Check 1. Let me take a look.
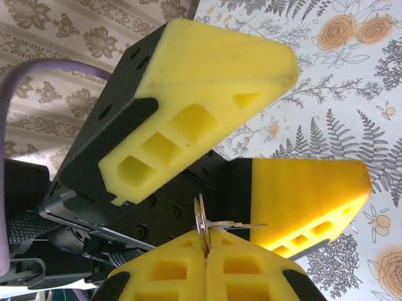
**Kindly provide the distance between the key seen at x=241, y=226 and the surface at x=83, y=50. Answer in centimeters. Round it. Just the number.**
56

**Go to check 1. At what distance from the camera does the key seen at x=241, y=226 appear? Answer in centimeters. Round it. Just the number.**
12

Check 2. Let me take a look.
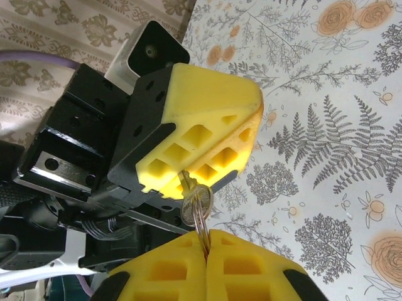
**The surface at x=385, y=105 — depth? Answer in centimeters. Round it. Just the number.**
22

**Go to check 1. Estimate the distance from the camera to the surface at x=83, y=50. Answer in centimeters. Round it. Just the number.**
53

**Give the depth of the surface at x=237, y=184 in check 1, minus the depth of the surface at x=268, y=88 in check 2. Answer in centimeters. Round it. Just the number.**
-19

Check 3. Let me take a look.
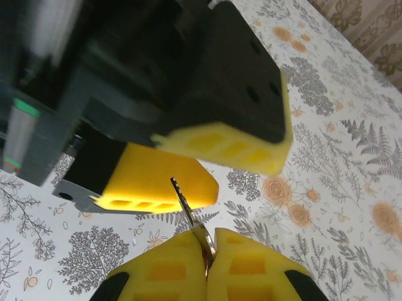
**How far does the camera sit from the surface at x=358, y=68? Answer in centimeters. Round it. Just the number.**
50

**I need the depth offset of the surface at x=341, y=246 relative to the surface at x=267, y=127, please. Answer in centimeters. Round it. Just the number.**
24

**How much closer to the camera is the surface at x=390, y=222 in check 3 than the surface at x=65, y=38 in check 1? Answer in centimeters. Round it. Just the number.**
15

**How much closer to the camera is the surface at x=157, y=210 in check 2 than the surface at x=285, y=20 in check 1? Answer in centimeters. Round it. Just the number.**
20

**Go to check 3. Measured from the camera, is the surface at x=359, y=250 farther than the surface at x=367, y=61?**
No

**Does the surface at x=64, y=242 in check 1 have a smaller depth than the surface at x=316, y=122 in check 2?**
Yes

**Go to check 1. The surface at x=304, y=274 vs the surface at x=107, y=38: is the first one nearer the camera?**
Yes

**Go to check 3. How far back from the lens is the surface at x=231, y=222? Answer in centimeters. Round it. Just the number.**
29

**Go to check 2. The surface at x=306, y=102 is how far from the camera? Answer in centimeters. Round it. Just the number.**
28

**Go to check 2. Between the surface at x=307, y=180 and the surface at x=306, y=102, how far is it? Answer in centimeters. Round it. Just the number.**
9

